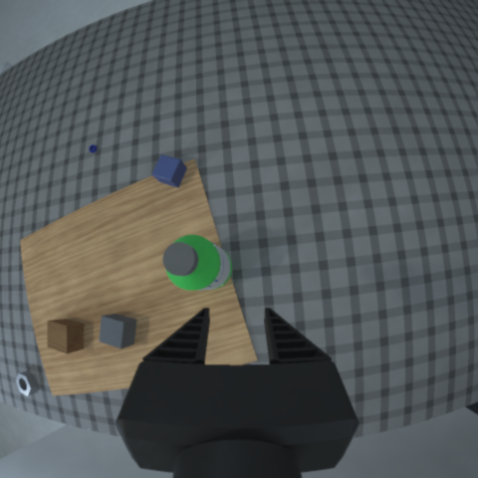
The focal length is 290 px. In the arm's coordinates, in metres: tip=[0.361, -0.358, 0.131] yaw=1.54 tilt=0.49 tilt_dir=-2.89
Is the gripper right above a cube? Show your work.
Cube: pixel (118, 331)
Where the gripper would land: (257, 301)
Offset right in the picture ~ -0.175 m
Offset up in the picture ~ -0.043 m
Picture right, in the arm's axes = (cos(yaw), sin(yaw)) = (cos(1.54), sin(1.54)) = (0.031, 1.000)
Picture up, in the arm's axes = (-sin(yaw), cos(yaw)) = (-1.000, 0.031)
Move = offset right * picture right + offset up * picture up = -0.175 * (0.031, 1.000) + (-0.043) * (-1.000, 0.031) = (0.038, -0.176) m
Target = tip + move = (0.361, -0.358) + (0.038, -0.176) = (0.399, -0.534) m
Distance to move = sqrt(0.038**2 + (-0.176)**2) = 0.180 m
Lined up (within 0.02 m)? 0.180 >= 0.02, so no
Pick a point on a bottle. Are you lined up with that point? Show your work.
Bottle: pixel (196, 264)
Where the gripper would land: (257, 301)
Offset right in the picture ~ -0.046 m
Offset up in the picture ~ 0.039 m
Picture right, in the arm's axes = (cos(yaw), sin(yaw)) = (cos(1.54), sin(1.54)) = (0.031, 1.000)
Picture up, in the arm's axes = (-sin(yaw), cos(yaw)) = (-1.000, 0.031)
Move = offset right * picture right + offset up * picture up = -0.046 * (0.031, 1.000) + 0.039 * (-1.000, 0.031) = (-0.040, -0.045) m
Target = tip + move = (0.361, -0.358) + (-0.040, -0.045) = (0.321, -0.403) m
Distance to move = sqrt((-0.040)**2 + (-0.045)**2) = 0.060 m
Lined up (within 0.02 m)? 0.060 >= 0.02, so no
